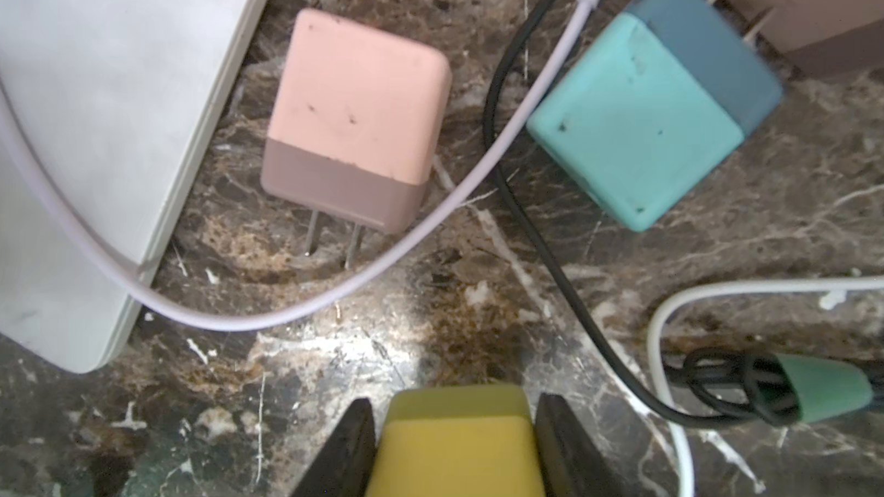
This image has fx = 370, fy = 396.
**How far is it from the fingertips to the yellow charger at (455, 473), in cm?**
1.8

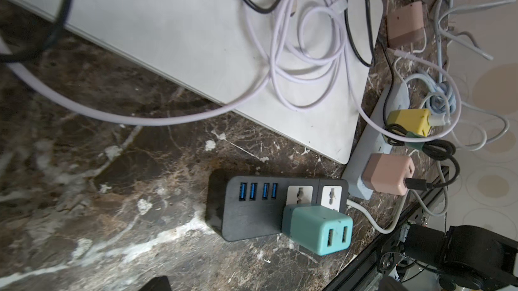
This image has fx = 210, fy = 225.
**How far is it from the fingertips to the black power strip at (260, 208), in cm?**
8.1

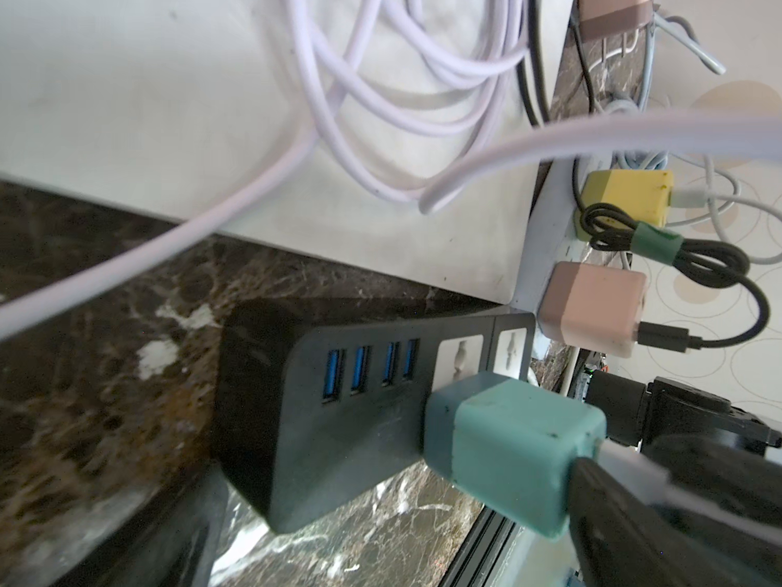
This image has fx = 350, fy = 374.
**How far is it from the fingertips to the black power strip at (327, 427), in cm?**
2.3

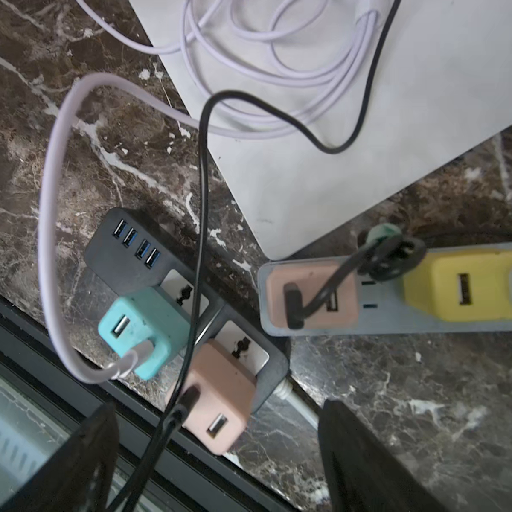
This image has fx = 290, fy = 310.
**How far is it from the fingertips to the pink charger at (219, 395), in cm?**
4.8

